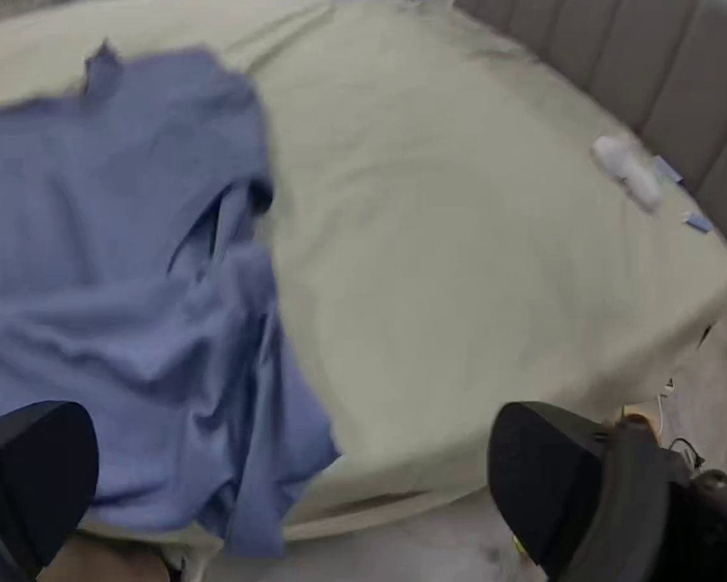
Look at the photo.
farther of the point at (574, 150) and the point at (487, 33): point at (487, 33)
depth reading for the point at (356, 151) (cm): 31.0
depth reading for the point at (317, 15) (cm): 59.7
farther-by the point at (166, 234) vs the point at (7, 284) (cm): 8.6
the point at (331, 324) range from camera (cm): 20.7
